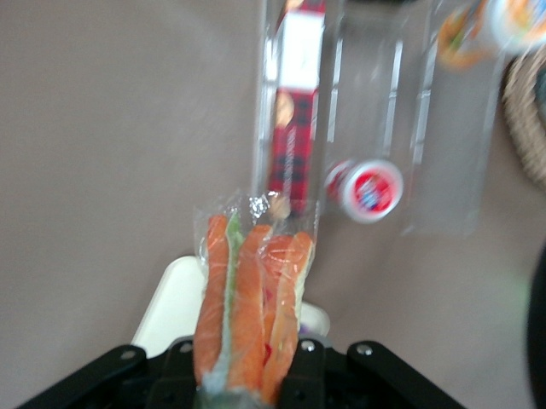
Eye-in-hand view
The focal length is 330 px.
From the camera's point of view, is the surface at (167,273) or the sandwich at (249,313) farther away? Probably the surface at (167,273).
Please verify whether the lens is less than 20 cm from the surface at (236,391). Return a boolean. true
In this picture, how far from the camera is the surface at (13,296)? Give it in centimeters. Looks like 48.0 cm.
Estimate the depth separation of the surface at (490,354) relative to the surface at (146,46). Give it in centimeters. The gap is 13.6 cm.
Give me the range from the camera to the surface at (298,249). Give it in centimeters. Close to 16.4 cm.
